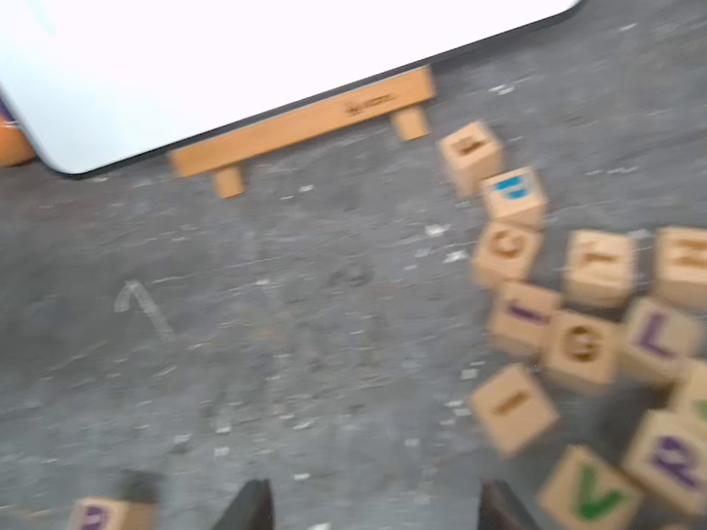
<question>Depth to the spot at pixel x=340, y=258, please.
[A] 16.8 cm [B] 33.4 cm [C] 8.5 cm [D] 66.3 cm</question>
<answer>B</answer>
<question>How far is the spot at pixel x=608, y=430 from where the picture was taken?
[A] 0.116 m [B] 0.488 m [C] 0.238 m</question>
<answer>C</answer>
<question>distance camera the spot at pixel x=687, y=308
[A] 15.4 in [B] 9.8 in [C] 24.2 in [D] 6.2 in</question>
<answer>B</answer>
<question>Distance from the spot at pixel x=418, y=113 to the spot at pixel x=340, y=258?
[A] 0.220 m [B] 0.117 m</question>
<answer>B</answer>
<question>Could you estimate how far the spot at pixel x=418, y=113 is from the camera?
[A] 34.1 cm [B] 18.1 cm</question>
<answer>A</answer>
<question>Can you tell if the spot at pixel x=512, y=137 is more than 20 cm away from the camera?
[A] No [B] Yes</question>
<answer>B</answer>
